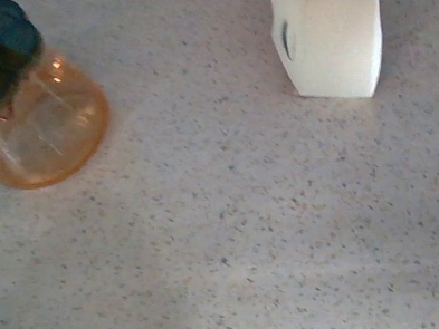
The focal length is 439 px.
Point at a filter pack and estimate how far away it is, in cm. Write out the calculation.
Pixel: (331, 19)
Opposite edges: (273, 19), (380, 19)
Span in pixels = 380 - 273 = 107 px
Actual span: about 6.6 cm
Distance = focal length * actual span / span in pixels = 439 * 6.6 / 107 = 27.1 cm
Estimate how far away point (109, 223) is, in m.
0.30
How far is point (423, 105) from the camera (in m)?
0.29
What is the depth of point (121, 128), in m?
0.34
